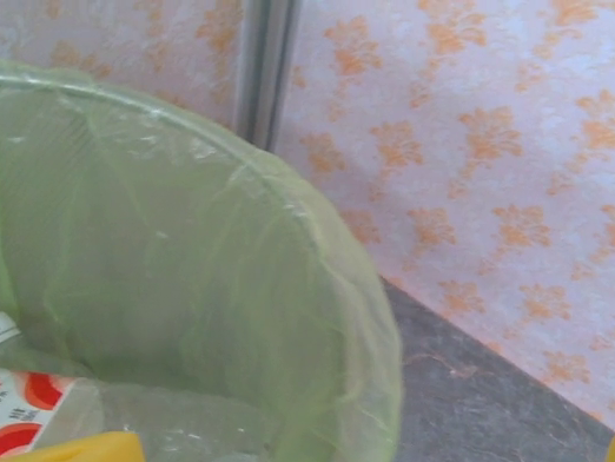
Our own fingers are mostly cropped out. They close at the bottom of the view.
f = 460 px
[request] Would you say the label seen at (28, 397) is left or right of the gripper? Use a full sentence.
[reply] In the photo, the label seen at (28, 397) is found to the left of the gripper.
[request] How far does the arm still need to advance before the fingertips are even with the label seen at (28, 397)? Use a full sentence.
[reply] Counting only the direction the gripper points, the label seen at (28, 397) is ahead of the jaw tips by 10.7cm.
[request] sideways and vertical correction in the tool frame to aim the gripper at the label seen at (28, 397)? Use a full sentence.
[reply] The alignment correction needed for the label seen at (28, 397) in the gripper frame is 17.0cm left and 7.7cm down.
